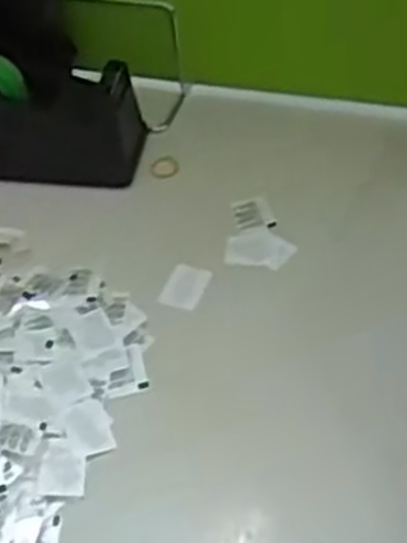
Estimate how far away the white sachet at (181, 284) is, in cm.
54.5
